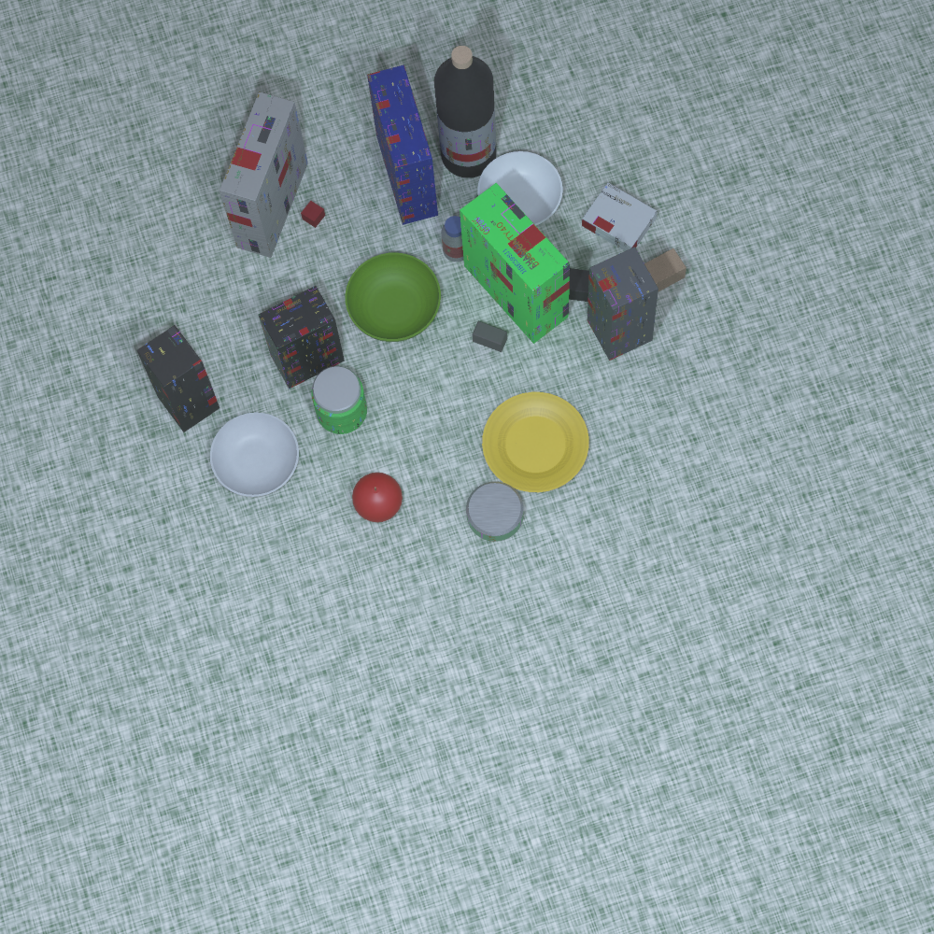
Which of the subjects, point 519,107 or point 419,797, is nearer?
point 419,797

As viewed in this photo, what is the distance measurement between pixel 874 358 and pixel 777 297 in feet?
0.574

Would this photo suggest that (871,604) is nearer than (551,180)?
Yes

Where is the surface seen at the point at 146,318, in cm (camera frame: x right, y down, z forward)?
(-49.5, -22.8, 352.6)

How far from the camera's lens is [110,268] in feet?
11.668

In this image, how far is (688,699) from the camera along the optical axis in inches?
130.04

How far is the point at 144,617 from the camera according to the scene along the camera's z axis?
3.370 meters

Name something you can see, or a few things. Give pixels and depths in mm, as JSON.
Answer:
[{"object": "bottle", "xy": [452, 239], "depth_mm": 3475}]

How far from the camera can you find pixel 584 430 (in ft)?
11.245

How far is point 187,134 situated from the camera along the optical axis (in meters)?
3.629

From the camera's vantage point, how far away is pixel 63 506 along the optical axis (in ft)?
11.255

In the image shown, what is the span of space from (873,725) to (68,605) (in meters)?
1.189

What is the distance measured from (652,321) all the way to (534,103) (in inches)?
17.81

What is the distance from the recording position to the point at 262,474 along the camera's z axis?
11.263 ft

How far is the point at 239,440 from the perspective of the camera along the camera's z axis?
3448 millimetres

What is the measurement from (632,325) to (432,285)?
327 mm

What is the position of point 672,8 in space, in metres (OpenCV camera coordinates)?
(0.331, -0.736, 3.673)

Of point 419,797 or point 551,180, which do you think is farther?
point 551,180
